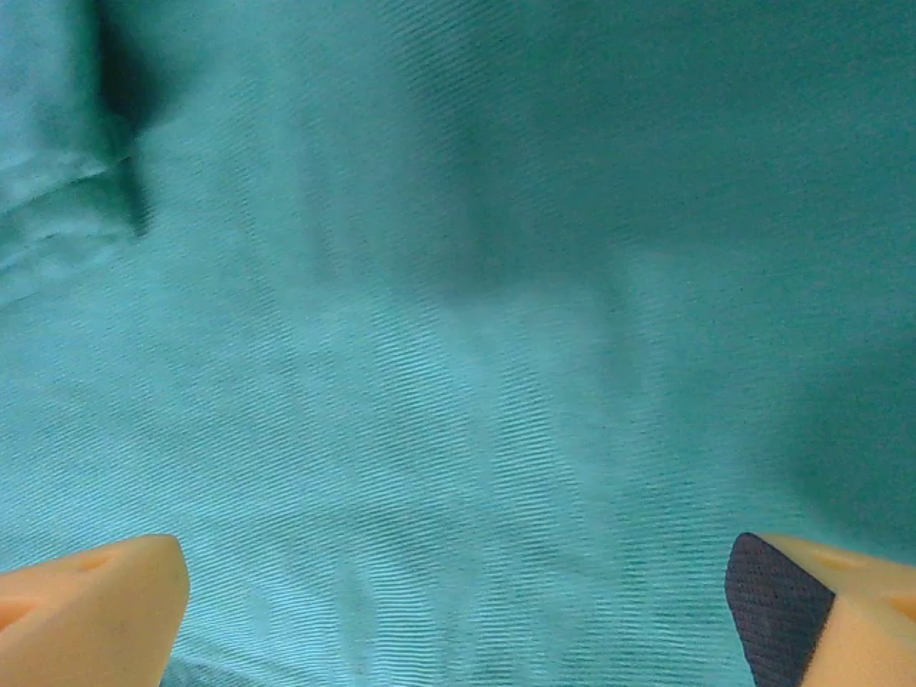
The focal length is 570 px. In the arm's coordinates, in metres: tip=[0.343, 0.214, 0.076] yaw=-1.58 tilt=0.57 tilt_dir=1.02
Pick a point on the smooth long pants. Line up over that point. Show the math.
Smooth long pants: pixel (458, 285)
Where the gripper would land: (575, 447)
Offset right in the image: about -0.030 m
Offset up in the image: about 0.043 m
Image right, in the arm's axes = (cos(yaw), sin(yaw)) = (cos(-1.58), sin(-1.58)) = (-0.009, -1.000)
Image up, in the arm's axes = (-sin(yaw), cos(yaw)) = (1.000, -0.009)
Move = offset right * image right + offset up * image up = -0.030 * (-0.009, -1.000) + 0.043 * (1.000, -0.009) = (0.043, 0.030) m
New position = tip + move = (0.343, 0.214) + (0.043, 0.030) = (0.386, 0.244) m
Distance to move = sqrt(0.043^2 + 0.030^2) = 0.052 m
Lined up to begin with (within 0.02 m)? 0.052 >= 0.02, so no
